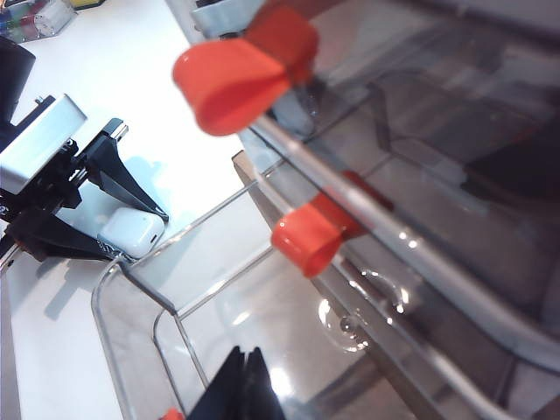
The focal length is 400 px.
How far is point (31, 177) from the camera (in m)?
0.25
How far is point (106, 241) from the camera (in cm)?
34.4
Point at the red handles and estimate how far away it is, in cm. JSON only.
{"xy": [305, 233], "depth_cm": 9.7}
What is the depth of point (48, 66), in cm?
68.7
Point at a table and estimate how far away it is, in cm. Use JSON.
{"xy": [131, 114], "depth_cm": 50.8}
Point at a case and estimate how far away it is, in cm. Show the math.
Pixel: (131, 233)
Opposite edges: (120, 251), (143, 211)
Size in pixels = sqrt((143 - 120)^2 + (251 - 211)^2) = 46 px
Actual size ≈ 4.1 cm
Depth = focal length * actual size / size in pixels = 400 * 4.1 / 46 = 35.7 cm
